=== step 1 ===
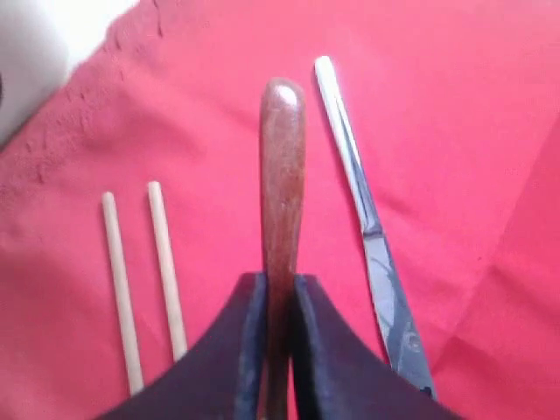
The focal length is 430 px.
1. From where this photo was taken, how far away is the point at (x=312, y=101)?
approx. 25.0 cm
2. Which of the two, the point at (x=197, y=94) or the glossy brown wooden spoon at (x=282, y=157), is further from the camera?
the point at (x=197, y=94)
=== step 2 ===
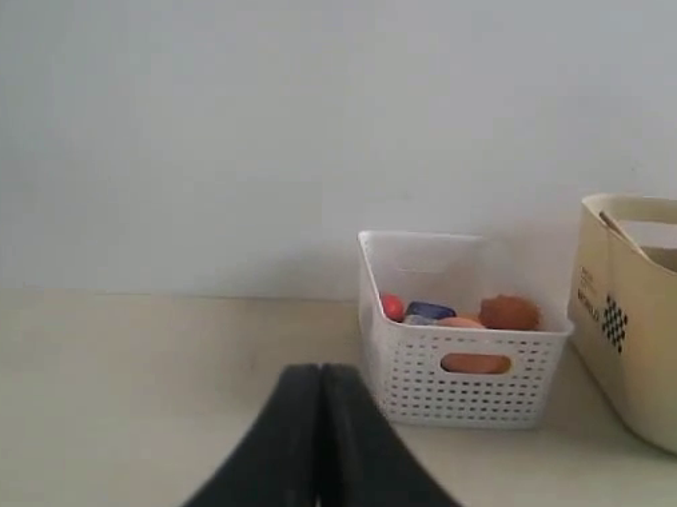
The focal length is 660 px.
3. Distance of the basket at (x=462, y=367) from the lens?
approx. 50.1 cm
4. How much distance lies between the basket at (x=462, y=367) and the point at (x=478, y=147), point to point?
approx. 26.5 cm
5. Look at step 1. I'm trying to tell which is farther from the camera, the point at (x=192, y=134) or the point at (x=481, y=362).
the point at (x=192, y=134)
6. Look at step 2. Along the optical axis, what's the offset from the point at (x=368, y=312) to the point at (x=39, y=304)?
approx. 8.7 cm
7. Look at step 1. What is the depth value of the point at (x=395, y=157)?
approx. 24.1 cm
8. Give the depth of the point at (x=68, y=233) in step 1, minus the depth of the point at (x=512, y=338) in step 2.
-24.8 cm
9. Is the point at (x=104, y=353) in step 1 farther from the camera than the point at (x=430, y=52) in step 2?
no
